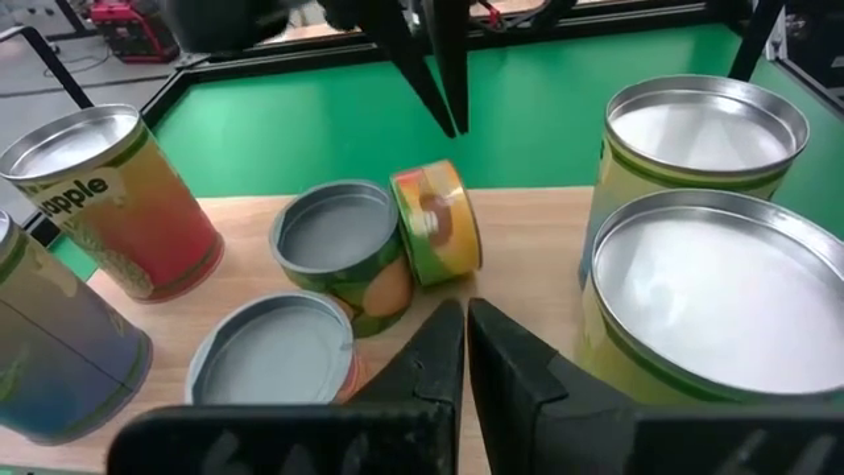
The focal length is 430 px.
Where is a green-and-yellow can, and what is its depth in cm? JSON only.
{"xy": [431, 197], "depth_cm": 20.2}
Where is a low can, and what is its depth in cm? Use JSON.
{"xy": [704, 132], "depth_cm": 16.1}
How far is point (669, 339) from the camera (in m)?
0.104
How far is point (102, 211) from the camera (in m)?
0.216
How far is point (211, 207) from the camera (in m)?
0.328
